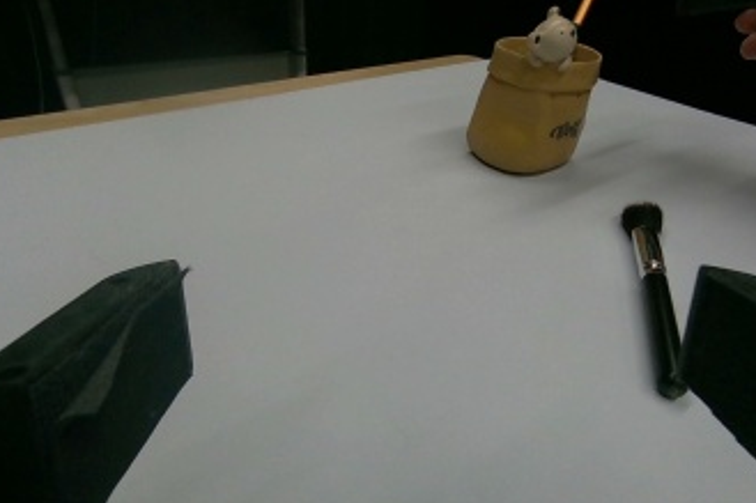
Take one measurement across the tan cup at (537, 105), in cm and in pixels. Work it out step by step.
True size ≈ 7.1 cm
Endpoints: (482, 89), (581, 119)
Apparent size = √((581 − 482)² + (119 − 89)²) = 103 px
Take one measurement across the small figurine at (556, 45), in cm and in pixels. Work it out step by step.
True size ≈ 2.7 cm
Endpoints: (537, 29), (570, 57)
Apparent size = √((570 − 537)² + (57 − 29)²) = 43 px
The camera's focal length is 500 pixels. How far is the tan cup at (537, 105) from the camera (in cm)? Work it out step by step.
Depth = focal length × true size / apparent size = 500 × 7.1 / 103 = 34.5 cm
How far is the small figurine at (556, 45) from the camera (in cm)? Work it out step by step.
Depth = focal length × true size / apparent size = 500 × 2.7 / 43 = 31.4 cm
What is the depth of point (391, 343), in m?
0.21
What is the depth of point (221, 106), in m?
0.43
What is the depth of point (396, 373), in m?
0.20
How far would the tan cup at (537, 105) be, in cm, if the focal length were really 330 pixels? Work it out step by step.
Depth = focal length × true size / apparent size = 330 × 7.1 / 103 = 22.7 cm
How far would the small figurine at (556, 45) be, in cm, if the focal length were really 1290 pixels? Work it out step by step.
Depth = focal length × true size / apparent size = 1290 × 2.7 / 43 = 81.0 cm
